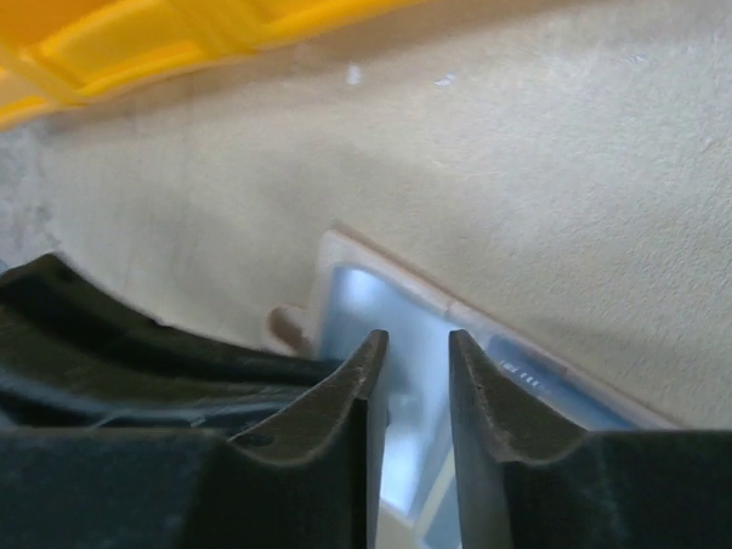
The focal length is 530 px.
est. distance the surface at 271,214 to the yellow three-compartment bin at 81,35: 3.6 inches
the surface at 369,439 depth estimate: 4.4 inches
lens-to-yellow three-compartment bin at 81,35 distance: 7.9 inches
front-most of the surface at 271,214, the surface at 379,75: the surface at 379,75
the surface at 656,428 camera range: 5.6 inches
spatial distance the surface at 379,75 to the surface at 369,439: 4.7 inches
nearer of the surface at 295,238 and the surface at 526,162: the surface at 526,162
